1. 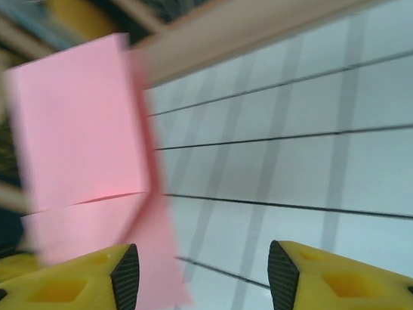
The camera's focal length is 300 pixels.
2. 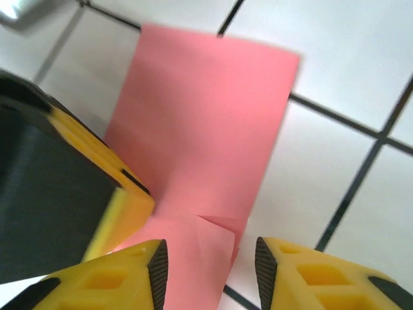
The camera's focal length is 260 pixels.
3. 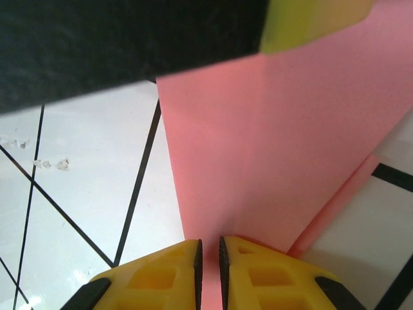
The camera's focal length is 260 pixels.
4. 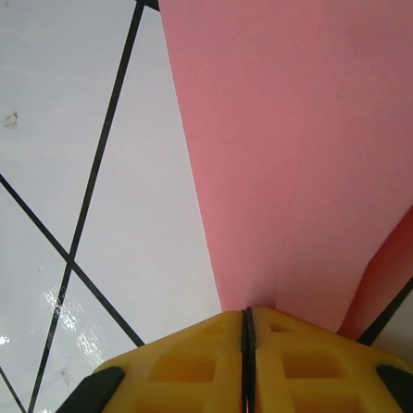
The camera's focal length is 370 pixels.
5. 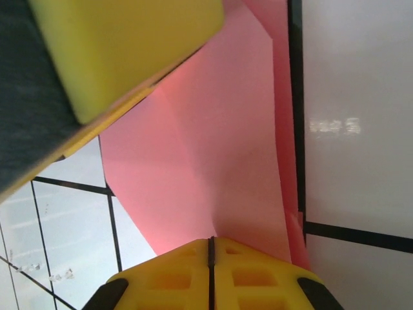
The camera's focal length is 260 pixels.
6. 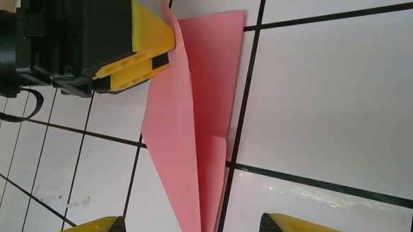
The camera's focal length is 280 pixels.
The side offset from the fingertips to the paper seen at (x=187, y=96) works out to 2 millimeters to the left.
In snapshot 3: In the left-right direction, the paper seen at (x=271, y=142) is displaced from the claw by 19 millimeters to the right.
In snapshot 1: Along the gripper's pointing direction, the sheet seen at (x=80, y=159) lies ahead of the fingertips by 99 millimeters.
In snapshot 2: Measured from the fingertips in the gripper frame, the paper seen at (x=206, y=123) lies 2 millimeters to the left, 27 millimeters up and 66 millimeters forward.
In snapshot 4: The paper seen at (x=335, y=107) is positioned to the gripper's right.
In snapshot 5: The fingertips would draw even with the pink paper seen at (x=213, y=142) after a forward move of 17 millimeters.
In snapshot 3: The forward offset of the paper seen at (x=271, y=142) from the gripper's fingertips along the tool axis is 9 millimeters.
